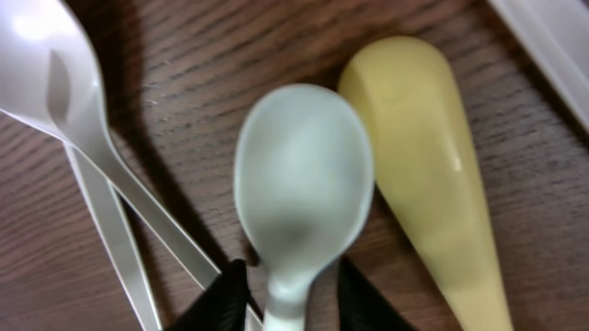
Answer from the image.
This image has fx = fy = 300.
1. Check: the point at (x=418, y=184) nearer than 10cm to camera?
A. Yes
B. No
A.
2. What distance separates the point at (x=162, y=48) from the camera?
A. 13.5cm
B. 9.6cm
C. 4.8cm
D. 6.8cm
D.
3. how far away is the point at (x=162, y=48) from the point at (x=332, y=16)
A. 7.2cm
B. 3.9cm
B.
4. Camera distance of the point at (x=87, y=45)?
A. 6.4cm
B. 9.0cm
A.
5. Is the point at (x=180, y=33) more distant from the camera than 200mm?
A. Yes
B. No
B.
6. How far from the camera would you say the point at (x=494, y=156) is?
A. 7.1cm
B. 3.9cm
A.
